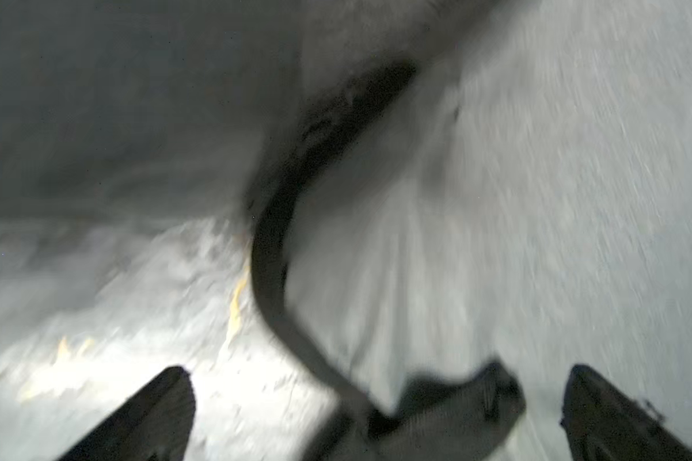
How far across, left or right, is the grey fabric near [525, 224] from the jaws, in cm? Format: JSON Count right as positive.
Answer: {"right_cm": 6.0}
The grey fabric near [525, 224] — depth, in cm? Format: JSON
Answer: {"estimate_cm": 16.3}
